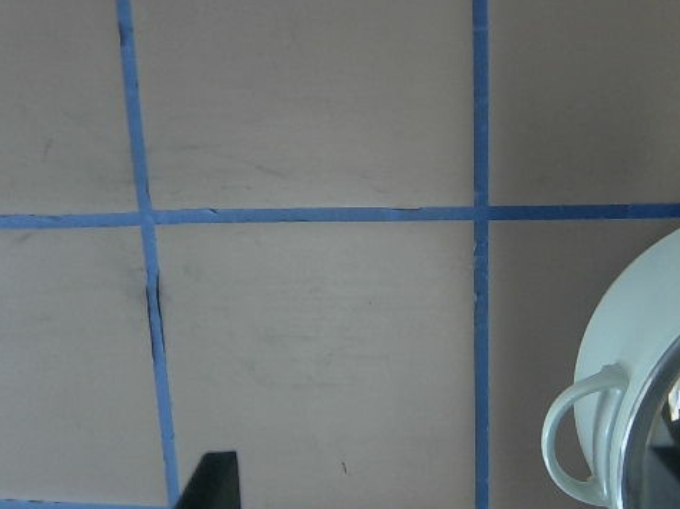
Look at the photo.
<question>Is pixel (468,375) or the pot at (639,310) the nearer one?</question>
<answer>The pot at (639,310).</answer>
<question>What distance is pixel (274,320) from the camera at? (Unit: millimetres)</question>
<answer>About 488 mm.</answer>
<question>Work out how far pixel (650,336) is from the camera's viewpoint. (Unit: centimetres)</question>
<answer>About 32.8 cm.</answer>
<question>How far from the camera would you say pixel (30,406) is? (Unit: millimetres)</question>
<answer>About 540 mm.</answer>
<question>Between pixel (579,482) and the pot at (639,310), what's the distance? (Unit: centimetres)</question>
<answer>About 9.8 cm.</answer>
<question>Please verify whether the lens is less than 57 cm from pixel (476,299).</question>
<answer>Yep.</answer>
